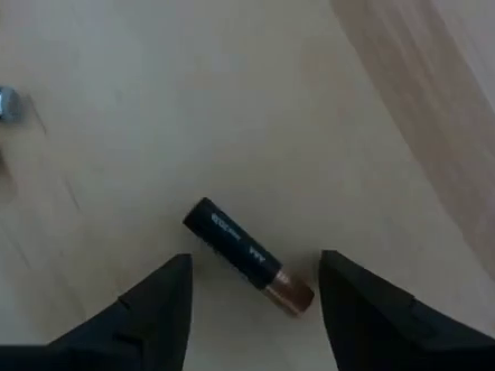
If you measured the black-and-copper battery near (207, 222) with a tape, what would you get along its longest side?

approximately 0.044 m

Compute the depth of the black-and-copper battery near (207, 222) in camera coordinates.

approximately 0.103 m

